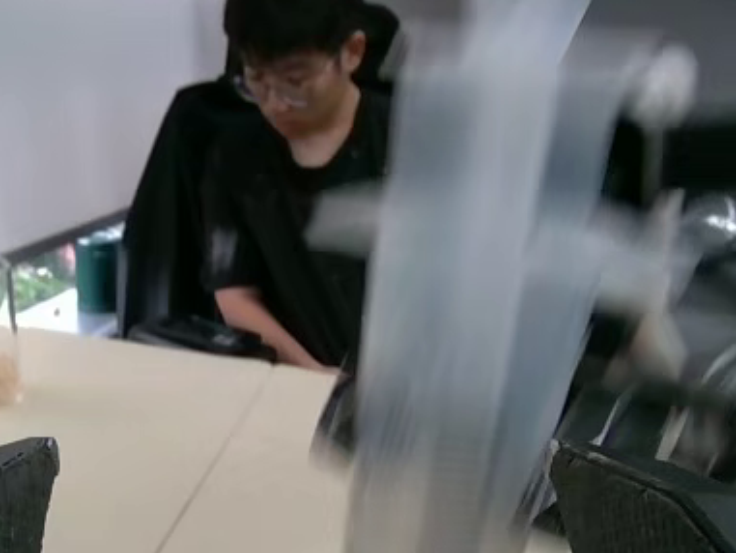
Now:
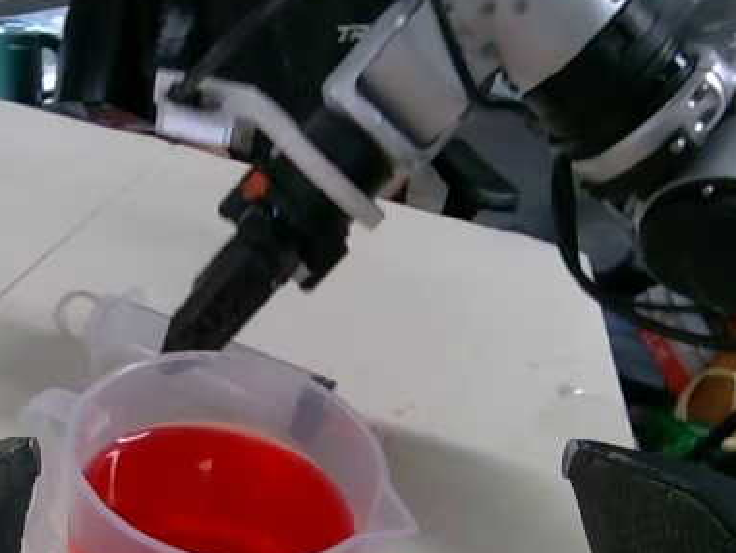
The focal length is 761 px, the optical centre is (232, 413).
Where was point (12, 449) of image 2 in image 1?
on the gripper
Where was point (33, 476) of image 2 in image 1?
on the gripper
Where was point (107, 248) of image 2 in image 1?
[240, 488]
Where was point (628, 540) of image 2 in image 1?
on the gripper
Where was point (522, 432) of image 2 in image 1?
out of view
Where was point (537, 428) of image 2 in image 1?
out of view
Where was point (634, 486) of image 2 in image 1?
on the gripper
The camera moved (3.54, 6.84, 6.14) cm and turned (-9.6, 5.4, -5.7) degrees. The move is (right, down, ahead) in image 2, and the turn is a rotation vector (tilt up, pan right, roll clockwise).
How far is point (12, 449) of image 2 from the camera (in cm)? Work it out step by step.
In image 1: it moves with the camera, so can't triangulate
Depth by eye ≈ 9.3 cm
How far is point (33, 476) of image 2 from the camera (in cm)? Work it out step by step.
In image 1: it moves with the camera, so can't triangulate
Depth by eye ≈ 9.9 cm
